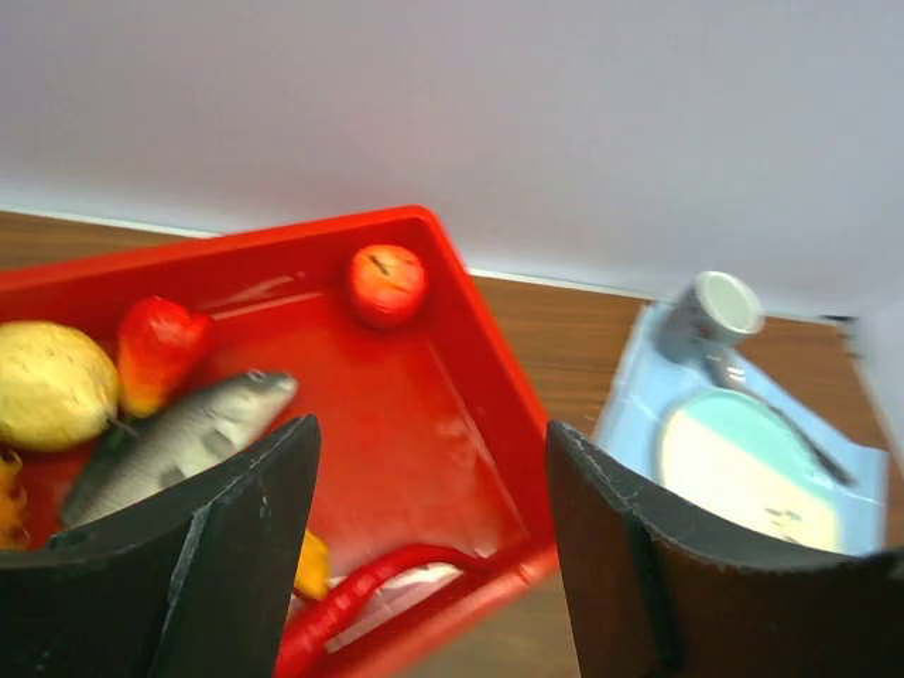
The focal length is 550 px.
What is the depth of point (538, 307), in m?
0.55
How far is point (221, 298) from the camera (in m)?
0.41
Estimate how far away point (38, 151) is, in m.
0.39
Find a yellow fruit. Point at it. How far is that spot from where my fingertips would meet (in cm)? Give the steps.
Where the fingertips would meet: at (430, 434), depth ≈ 14.8 cm
Yellow fruit: at (58, 377), depth ≈ 30.2 cm
Ahead = object depth − fingertip depth = 30.2 − 14.8 = 15.4 cm
Right of the fingertips ≈ -21.6 cm
Down from the fingertips ≈ -0.5 cm
Total distance = √(ahead² + right² + down²) = √(15.4² + (-21.6)² + (-0.5)²) = 26.5 cm
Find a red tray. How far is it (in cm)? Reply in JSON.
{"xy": [428, 410], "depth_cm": 45.0}
